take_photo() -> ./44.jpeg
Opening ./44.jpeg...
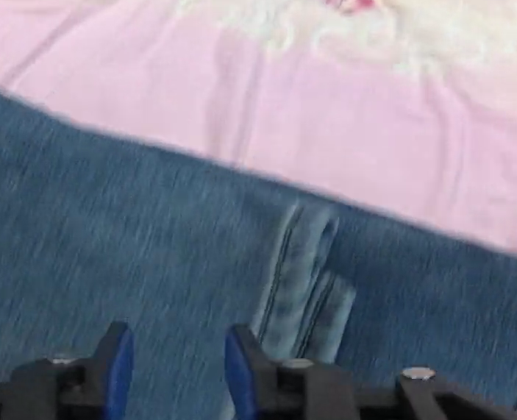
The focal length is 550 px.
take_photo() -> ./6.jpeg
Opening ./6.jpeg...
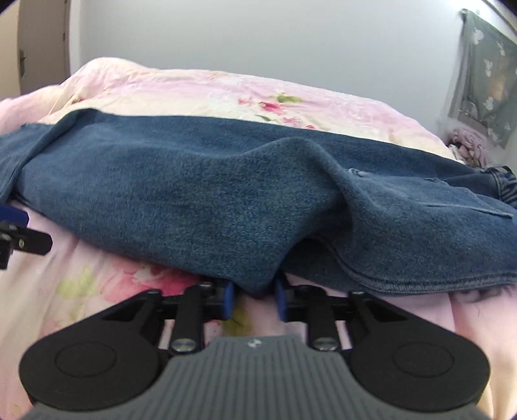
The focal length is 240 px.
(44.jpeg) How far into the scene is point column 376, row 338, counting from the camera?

8.2 in

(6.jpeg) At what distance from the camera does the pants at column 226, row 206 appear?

4.5 in

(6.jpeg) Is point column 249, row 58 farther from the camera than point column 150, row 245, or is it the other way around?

Point column 249, row 58

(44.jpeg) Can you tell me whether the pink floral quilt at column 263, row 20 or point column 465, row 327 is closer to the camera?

Point column 465, row 327

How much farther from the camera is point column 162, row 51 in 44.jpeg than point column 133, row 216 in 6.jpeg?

8.5 in

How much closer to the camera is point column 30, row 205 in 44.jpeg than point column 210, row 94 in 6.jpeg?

8.0 in

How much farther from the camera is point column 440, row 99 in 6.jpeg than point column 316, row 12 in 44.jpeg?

36.8 in

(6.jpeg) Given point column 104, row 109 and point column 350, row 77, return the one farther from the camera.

Point column 350, row 77

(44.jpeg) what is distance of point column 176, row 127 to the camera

11.7 in

